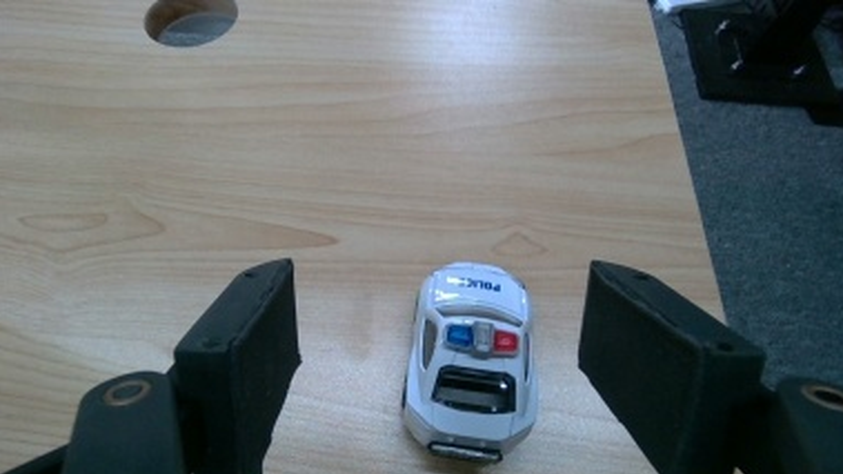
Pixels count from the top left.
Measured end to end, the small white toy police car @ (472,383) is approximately 65 millimetres.
